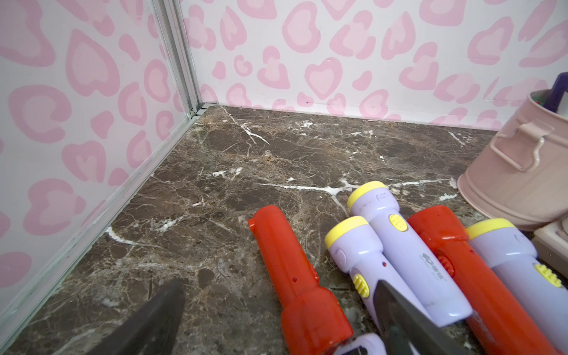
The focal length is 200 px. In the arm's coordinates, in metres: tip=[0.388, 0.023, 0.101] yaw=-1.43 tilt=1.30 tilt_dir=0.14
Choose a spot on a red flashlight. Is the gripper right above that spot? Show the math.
Red flashlight: at (316, 327)
Spot straight below the gripper: (276, 336)
Offset right in the image ≈ 0.026 m
Offset up in the image ≈ -0.003 m
Image right, in the arm's axes = (cos(yaw), sin(yaw)) = (cos(-1.43), sin(-1.43)) = (0.140, -0.990)
Image up, in the arm's axes = (-sin(yaw), cos(yaw)) = (0.990, 0.140)
Move = offset right × image right + offset up × image up = 0.026 × (0.140, -0.990) + (-0.003) × (0.990, 0.140) = (0.001, -0.026) m
New position = tip + move = (0.388, 0.023) + (0.001, -0.026) = (0.389, -0.003) m
Distance to move = √(0.001² + (-0.026)²) = 0.026 m
Lined up (within 0.02 m)? 0.026 ≥ 0.02, so no
